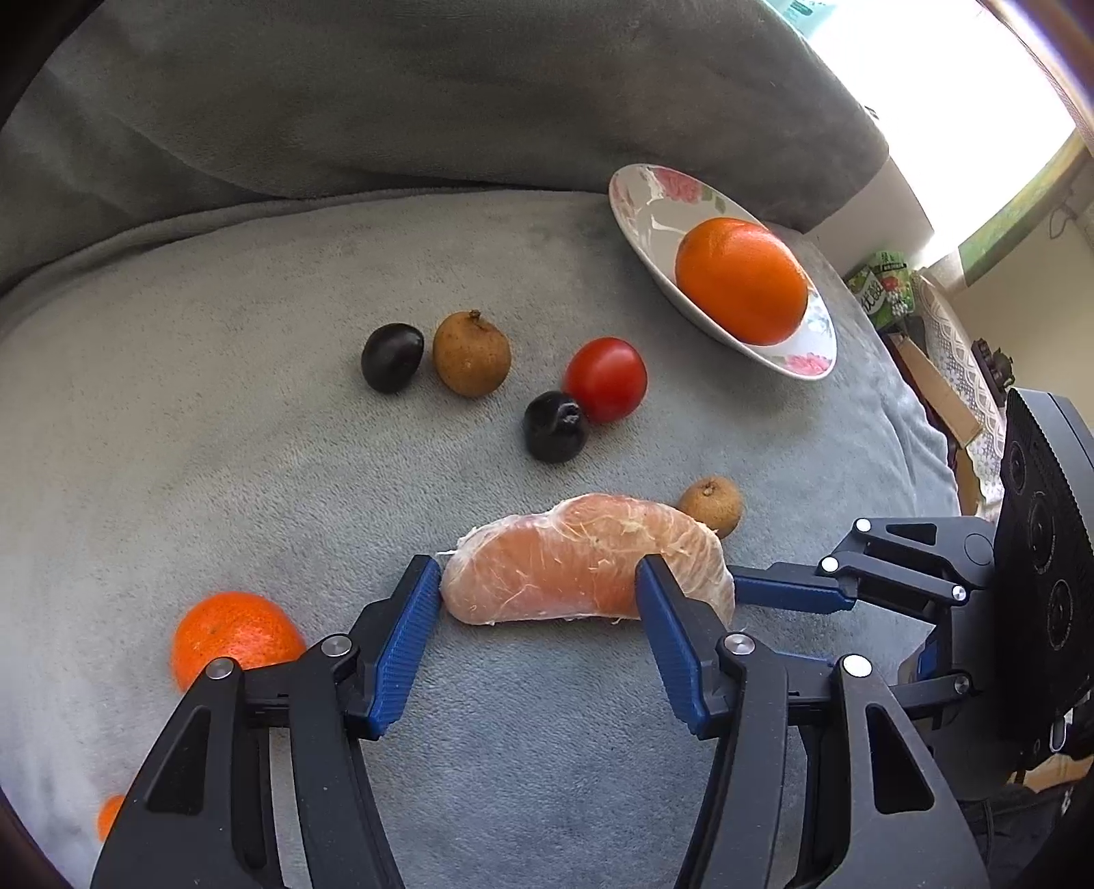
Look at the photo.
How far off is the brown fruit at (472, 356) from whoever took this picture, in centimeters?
13.4 centimeters
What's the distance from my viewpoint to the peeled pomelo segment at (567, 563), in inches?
4.7 inches
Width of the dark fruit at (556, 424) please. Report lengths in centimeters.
2.2 centimeters
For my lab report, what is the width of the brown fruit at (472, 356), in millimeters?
29 millimeters
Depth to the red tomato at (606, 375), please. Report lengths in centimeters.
14.7 centimeters
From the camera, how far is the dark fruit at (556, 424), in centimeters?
13.9 centimeters
